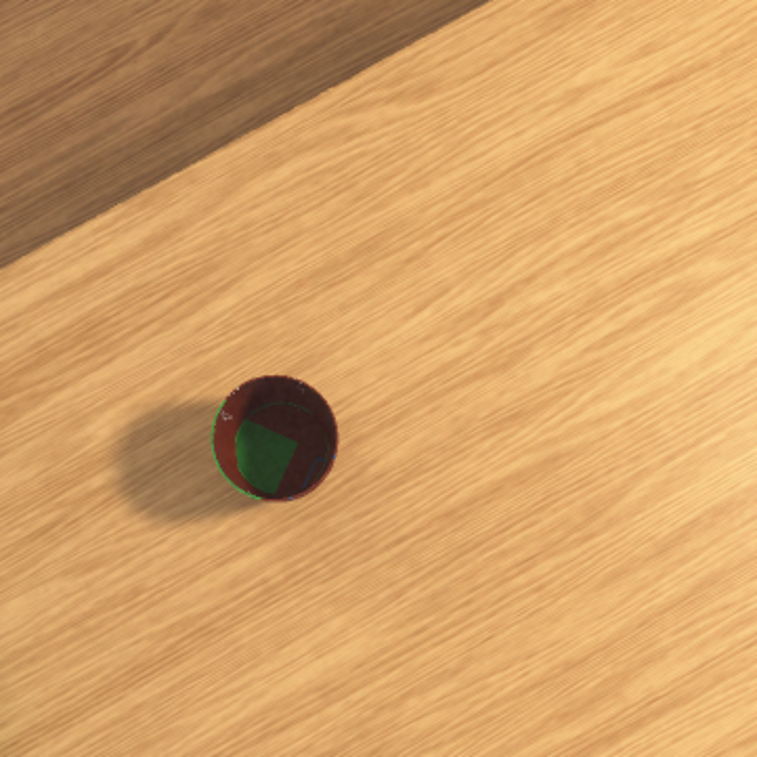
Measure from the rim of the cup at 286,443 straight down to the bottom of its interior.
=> approximately 5.4 cm
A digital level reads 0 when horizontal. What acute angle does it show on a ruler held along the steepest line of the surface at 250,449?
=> approximately 0 degrees
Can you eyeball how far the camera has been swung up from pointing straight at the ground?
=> approximately 10 degrees
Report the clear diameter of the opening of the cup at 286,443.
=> approximately 6.4 cm
